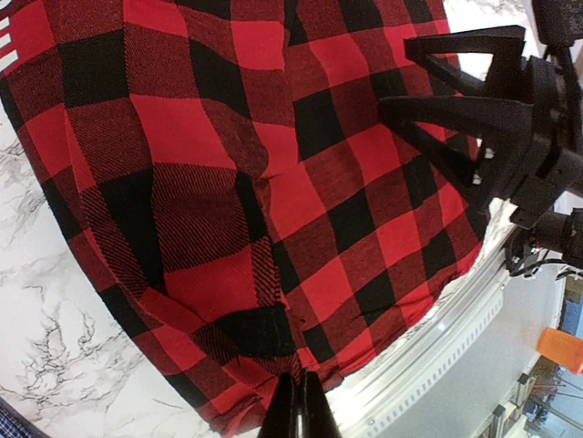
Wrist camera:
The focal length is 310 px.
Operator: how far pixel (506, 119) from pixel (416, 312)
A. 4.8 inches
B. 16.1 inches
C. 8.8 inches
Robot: C. 8.8 inches
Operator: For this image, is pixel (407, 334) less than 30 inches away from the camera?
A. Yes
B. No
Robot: A. Yes
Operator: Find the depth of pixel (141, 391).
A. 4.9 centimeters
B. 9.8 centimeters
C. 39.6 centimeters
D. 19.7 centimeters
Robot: D. 19.7 centimeters
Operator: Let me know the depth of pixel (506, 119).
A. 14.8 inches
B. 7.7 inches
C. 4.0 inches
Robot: C. 4.0 inches
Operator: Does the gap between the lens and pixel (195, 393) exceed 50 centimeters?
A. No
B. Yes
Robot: A. No
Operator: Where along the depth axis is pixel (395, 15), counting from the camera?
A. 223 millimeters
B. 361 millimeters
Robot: A. 223 millimeters
